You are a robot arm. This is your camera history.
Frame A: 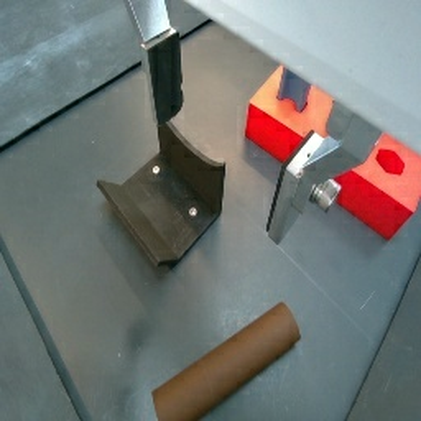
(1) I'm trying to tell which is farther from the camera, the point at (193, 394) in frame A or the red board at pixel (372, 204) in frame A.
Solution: the red board at pixel (372, 204) in frame A
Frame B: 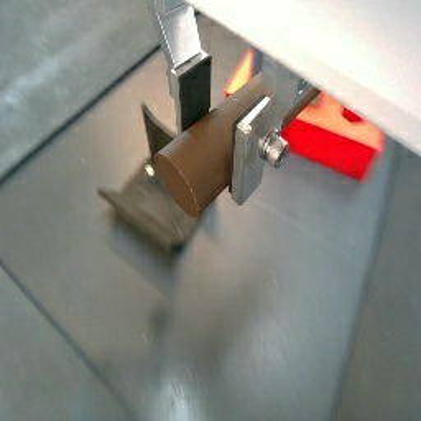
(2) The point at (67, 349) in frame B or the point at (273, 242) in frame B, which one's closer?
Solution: the point at (67, 349) in frame B
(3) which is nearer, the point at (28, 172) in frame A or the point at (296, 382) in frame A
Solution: the point at (296, 382) in frame A
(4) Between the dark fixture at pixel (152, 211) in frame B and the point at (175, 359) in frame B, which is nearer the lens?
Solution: the point at (175, 359) in frame B
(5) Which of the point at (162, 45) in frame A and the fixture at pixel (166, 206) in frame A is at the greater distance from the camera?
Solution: the fixture at pixel (166, 206) in frame A
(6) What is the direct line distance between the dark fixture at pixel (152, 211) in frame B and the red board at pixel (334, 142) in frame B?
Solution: around 272 mm
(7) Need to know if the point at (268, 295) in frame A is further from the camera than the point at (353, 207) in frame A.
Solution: nope
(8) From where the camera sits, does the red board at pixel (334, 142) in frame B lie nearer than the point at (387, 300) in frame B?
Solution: nope
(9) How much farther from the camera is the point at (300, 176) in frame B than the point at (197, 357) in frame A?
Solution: 121 mm
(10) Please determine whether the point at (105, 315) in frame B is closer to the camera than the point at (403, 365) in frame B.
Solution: nope
